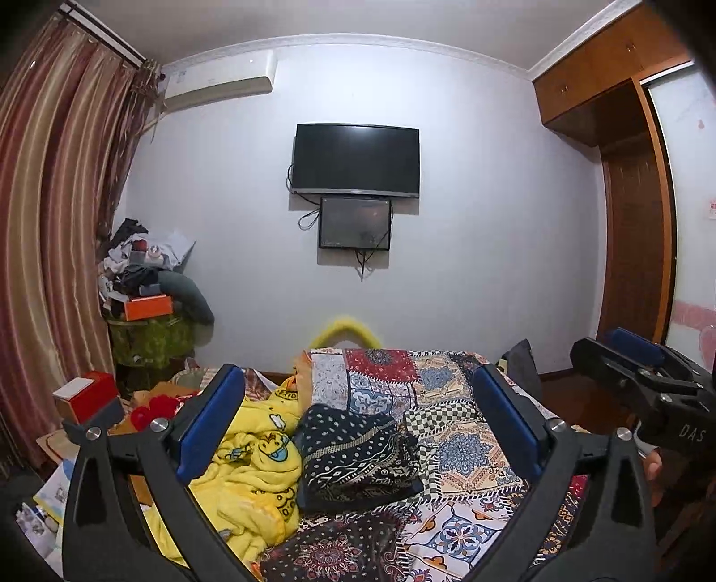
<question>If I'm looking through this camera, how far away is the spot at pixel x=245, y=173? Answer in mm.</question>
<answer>Approximately 1373 mm</answer>
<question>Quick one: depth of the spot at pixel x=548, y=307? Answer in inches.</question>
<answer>Approximately 64.7 in</answer>
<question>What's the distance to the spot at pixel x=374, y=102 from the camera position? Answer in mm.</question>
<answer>Approximately 1361 mm</answer>
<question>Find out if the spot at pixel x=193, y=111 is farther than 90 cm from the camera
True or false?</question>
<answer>True</answer>
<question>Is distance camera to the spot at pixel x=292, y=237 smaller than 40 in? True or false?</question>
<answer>False</answer>
